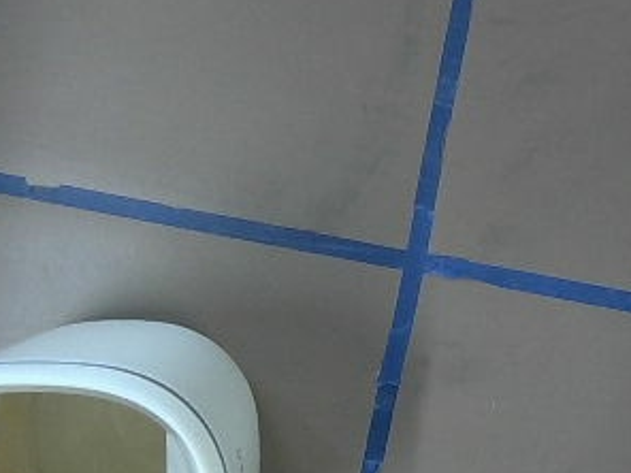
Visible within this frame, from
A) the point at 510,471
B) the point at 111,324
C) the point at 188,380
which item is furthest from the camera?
the point at 510,471

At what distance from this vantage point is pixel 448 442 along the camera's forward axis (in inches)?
18.84

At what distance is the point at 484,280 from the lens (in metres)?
0.469

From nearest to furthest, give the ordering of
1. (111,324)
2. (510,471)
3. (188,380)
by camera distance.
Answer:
(188,380) → (111,324) → (510,471)

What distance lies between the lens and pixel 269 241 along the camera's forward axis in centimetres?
47.6

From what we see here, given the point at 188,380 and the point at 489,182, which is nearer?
the point at 188,380

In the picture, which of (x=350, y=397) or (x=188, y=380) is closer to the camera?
(x=188, y=380)

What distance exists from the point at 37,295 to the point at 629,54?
305mm

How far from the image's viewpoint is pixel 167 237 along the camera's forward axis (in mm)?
480

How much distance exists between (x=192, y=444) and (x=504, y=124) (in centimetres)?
21.4

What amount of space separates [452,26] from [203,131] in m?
0.127

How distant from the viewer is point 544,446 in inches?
18.68

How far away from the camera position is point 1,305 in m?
0.490

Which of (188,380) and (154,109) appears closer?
(188,380)

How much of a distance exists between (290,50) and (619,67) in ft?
0.505

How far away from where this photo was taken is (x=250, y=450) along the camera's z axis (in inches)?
16.89

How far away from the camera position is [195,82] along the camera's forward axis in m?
0.471

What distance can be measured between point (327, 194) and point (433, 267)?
0.203 feet

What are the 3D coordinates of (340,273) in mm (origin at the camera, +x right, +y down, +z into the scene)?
(12, 18, 475)

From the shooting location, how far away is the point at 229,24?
46.7 centimetres

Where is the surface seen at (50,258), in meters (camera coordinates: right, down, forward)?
(-0.127, 0.011, 0.486)

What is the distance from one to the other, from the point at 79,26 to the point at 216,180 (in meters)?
0.095

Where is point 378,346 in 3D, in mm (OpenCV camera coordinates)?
(31, 53, 477)
